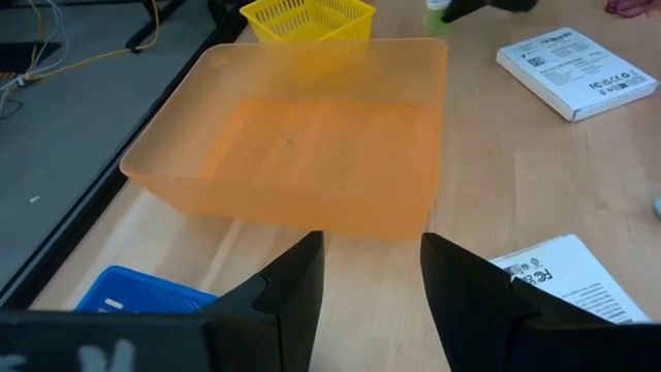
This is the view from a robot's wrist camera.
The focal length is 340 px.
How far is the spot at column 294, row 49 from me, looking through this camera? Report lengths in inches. I'd say 13.6 in.
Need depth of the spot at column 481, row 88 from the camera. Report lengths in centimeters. The camera is 35.6 cm from the spot at column 481, row 88.
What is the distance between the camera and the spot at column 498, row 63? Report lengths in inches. 14.8 in or so.
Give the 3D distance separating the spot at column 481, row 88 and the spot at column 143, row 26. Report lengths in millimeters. 3108 mm or so.
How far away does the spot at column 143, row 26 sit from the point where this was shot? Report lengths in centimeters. 266.6 cm from the camera.
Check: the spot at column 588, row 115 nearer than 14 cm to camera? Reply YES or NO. NO
